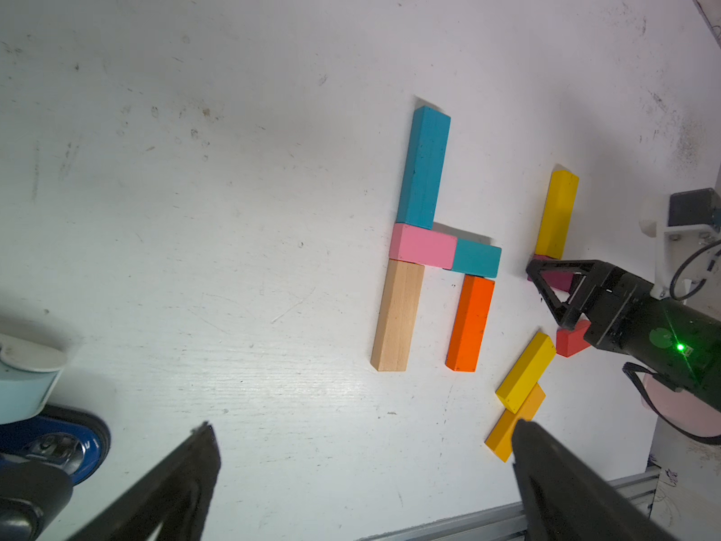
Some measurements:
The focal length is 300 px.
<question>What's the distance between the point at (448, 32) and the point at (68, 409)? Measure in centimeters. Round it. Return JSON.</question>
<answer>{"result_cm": 37}</answer>
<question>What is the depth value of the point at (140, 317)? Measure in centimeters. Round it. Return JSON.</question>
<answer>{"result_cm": 19}</answer>
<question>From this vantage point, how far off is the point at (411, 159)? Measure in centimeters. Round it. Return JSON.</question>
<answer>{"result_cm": 25}</answer>
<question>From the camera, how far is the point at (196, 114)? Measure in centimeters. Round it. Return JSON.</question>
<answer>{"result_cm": 19}</answer>
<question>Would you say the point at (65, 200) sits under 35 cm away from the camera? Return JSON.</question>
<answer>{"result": true}</answer>
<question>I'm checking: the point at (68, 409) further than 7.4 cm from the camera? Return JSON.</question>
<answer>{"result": true}</answer>
